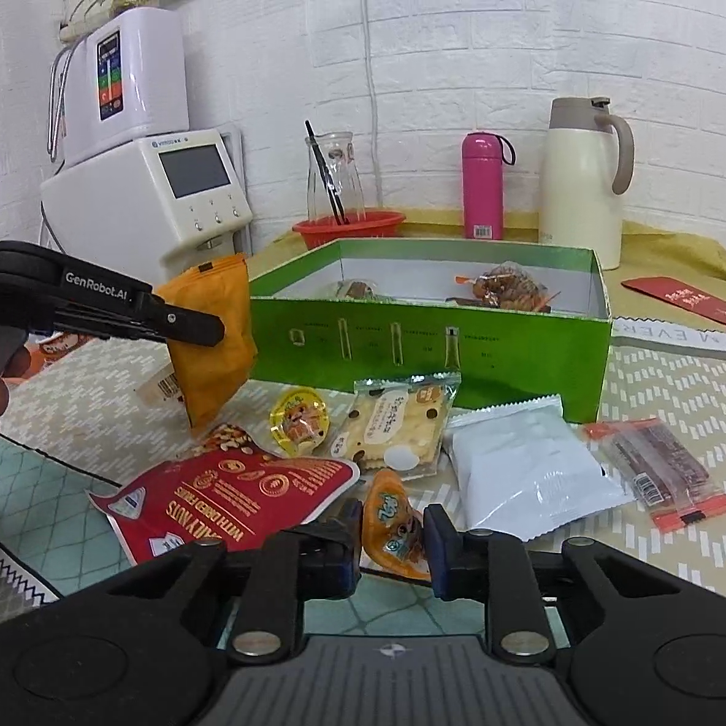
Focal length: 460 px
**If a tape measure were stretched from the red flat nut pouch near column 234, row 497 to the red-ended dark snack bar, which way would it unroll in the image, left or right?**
right

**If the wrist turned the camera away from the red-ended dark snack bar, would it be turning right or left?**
left

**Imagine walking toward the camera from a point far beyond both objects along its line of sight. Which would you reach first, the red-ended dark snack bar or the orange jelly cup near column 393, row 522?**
the red-ended dark snack bar

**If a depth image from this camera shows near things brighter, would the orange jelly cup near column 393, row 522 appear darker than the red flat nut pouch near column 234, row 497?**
no

